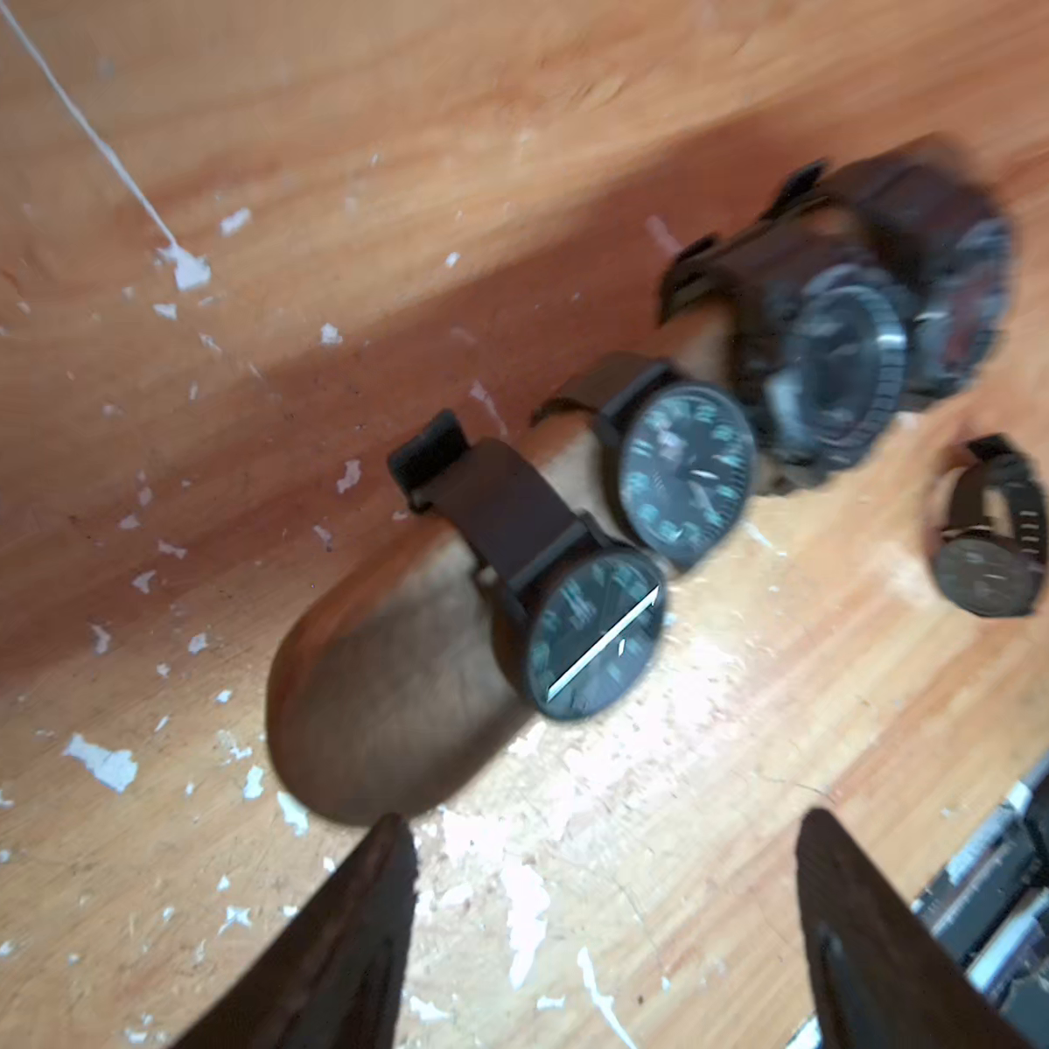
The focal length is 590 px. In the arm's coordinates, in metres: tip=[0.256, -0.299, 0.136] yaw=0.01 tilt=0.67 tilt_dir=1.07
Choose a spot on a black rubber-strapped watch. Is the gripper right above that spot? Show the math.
Black rubber-strapped watch: at (582, 588)
Spot straight below the gripper: (475, 697)
Gap right in the picture ≈ 0.006 m
Gap up in the picture ≈ 0.037 m
Picture right, in the arm's axes = (cos(yaw), sin(yaw)) = (cos(0.01), sin(0.01)) = (1.000, 0.010)
Picture up, in the arm's axes = (-sin(yaw), cos(yaw)) = (-0.010, 1.000)
Move = gap right · picture right + gap up · picture up = 0.006 · (1.000, 0.010) + 0.037 · (-0.010, 1.000) = (0.006, 0.037) m
New position = tip + move = (0.256, -0.299) + (0.006, 0.037) = (0.262, -0.262) m
Length of the move = √(0.006² + 0.037²) = 0.037 m
Lined up (within 0.02 m)? 0.037 ≥ 0.02, so no
